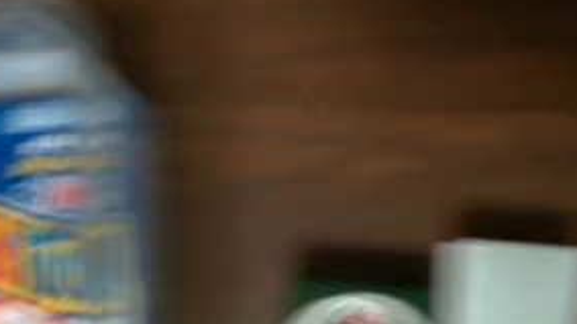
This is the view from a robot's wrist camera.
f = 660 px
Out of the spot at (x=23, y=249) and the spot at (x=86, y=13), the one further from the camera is the spot at (x=86, y=13).
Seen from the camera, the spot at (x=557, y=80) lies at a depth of 0.275 m.
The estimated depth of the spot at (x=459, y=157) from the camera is 0.276 m.
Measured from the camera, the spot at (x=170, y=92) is 0.296 m away.
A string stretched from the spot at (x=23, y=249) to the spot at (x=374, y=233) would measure 0.142 m.
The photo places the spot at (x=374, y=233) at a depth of 0.277 m.
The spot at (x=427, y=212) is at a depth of 0.275 m.
